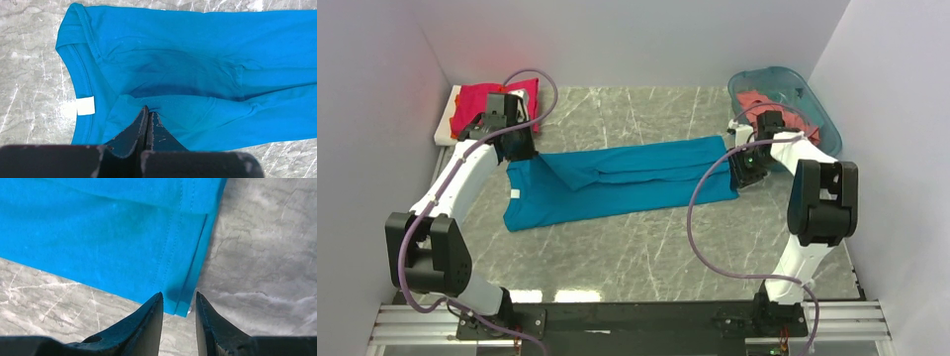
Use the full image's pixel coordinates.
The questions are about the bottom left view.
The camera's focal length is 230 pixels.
how far do I still have to push forward to be even with the teal-blue t-shirt at column 101, row 221 -> 3.6 cm
For alignment with the teal-blue t-shirt at column 101, row 221, is a left correction of the hand required? -> Yep
